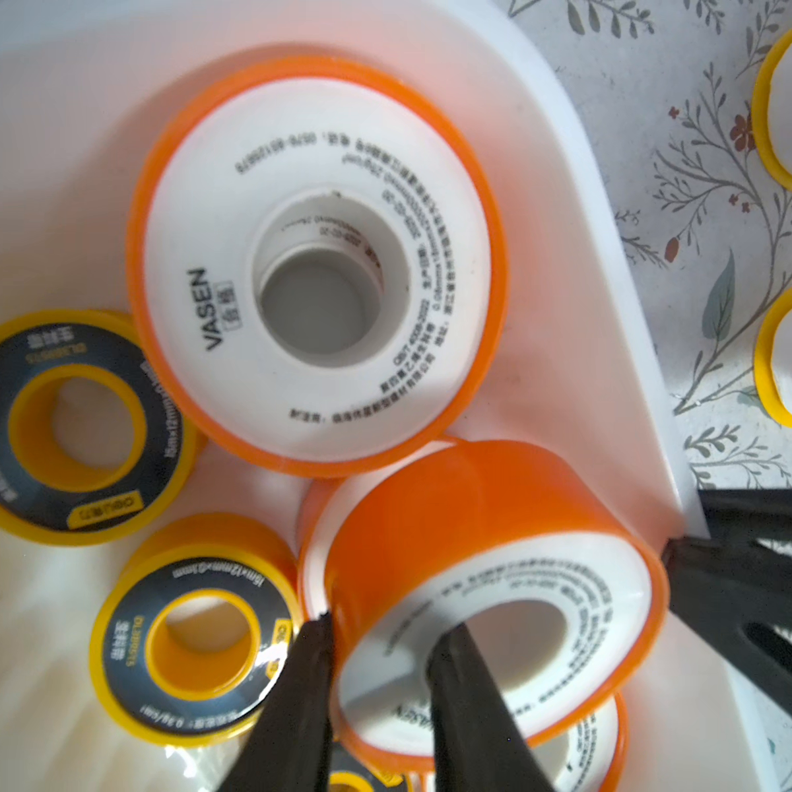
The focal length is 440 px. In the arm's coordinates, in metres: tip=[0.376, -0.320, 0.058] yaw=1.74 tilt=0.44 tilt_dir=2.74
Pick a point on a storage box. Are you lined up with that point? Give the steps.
Storage box: at (579, 206)
Going straight down, the gripper lands at: (395, 643)
Gap right in the image ≈ 0.034 m
Gap up in the image ≈ 0.084 m
Image right, in the arm's axes = (cos(yaw), sin(yaw)) = (cos(1.74), sin(1.74)) = (-0.168, 0.986)
Image up, in the arm's axes = (-sin(yaw), cos(yaw)) = (-0.986, -0.168)
Move = gap right × image right + gap up × image up = 0.034 × (-0.168, 0.986) + 0.084 × (-0.986, -0.168) = (-0.089, 0.019) m
New position = tip + move = (0.376, -0.320) + (-0.089, 0.019) = (0.287, -0.301) m
Distance to move = √((-0.089)² + 0.019²) = 0.091 m
Lined up (within 0.02 m)? 0.091 ≥ 0.02, so no
